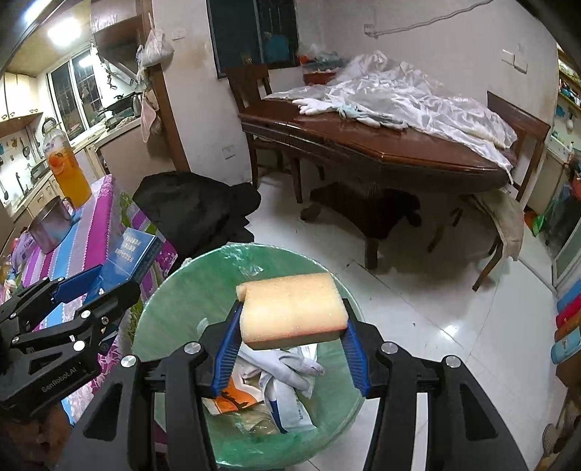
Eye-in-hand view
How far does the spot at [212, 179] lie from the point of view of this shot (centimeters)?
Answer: 161.4 cm
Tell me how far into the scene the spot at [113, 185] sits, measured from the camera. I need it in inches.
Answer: 21.1 in
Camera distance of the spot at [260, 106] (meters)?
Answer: 0.797 m
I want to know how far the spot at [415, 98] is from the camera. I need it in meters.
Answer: 0.629 m
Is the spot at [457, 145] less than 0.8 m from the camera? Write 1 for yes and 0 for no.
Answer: 1
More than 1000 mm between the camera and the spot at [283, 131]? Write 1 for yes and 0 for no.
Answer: 0
